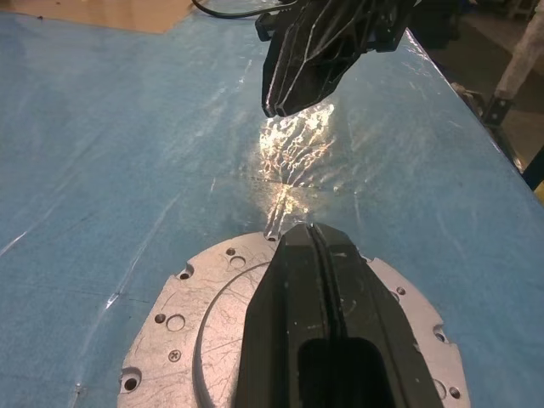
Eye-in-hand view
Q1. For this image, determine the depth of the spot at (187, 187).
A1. 0.194 m

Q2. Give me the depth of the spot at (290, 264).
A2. 0.076 m

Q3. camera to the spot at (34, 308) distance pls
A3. 0.131 m

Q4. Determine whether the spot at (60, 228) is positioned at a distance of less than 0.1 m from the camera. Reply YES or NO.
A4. NO

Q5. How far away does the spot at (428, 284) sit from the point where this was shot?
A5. 0.161 m

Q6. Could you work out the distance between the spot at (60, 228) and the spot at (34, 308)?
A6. 0.044 m

